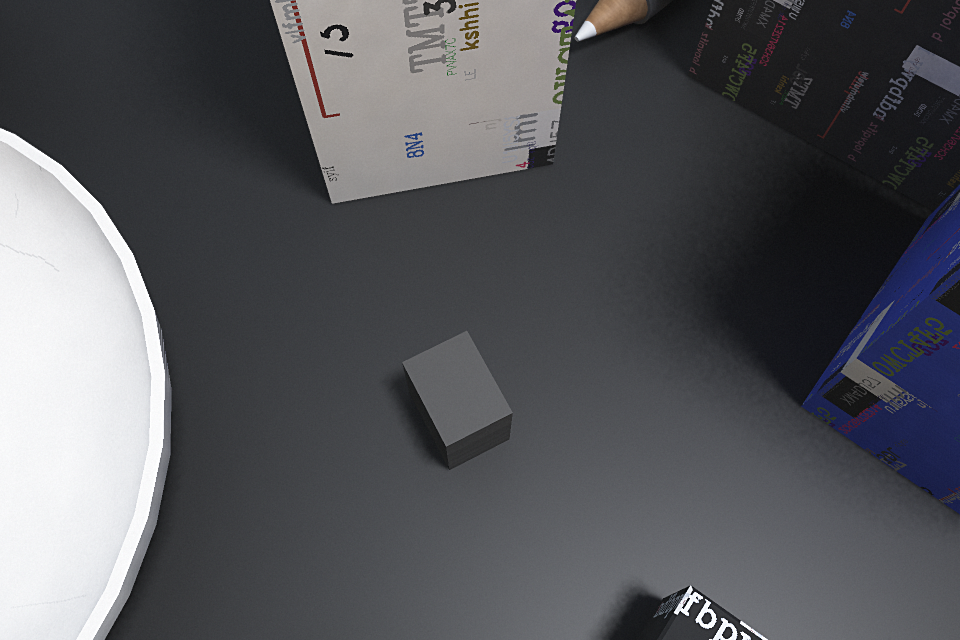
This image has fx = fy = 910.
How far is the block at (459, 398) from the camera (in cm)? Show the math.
Physical span ~ 2.0 cm
Endpoints: (423, 417), (494, 381)
Span in the image = sqrt((494 - 423)**2 + (417 - 381)**2) = 80 px
Distance from the camera = focal length * physical span / span in the image = 910 * 2.0 / 80 = 22.8 cm
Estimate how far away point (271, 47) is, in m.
0.301
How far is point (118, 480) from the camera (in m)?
0.230
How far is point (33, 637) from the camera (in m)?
0.220
